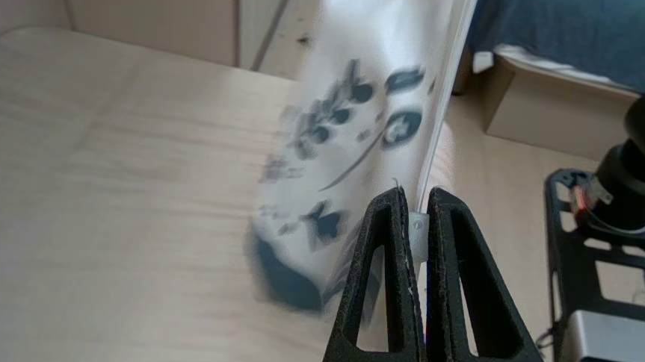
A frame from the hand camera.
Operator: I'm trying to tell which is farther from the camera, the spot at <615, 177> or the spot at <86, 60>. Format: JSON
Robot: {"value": "spot at <615, 177>"}
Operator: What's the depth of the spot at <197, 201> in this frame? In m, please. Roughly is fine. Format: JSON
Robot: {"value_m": 0.31}
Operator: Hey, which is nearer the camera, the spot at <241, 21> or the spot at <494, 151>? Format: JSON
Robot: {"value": "spot at <241, 21>"}
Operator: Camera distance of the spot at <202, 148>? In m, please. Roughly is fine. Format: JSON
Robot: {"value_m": 0.34}
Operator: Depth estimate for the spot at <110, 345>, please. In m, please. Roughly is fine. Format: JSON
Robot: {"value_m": 0.24}
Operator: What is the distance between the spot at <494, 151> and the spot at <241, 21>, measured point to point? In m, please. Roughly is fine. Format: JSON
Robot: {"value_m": 1.31}
